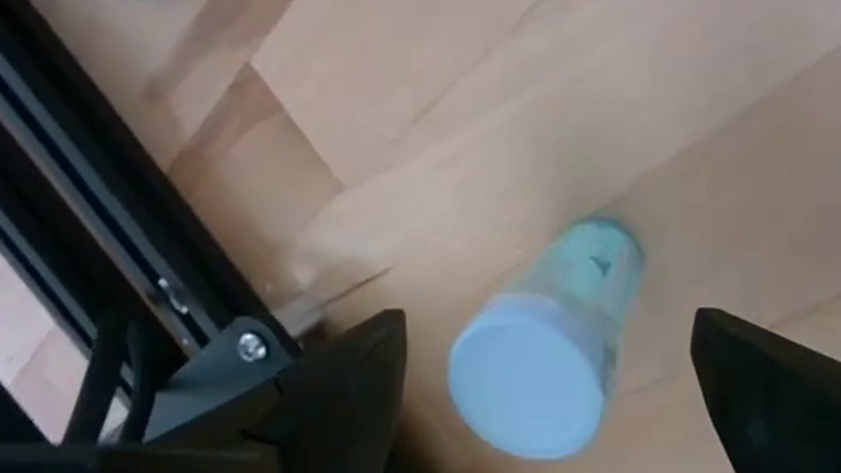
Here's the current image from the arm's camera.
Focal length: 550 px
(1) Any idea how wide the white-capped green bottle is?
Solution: 0.9 inches
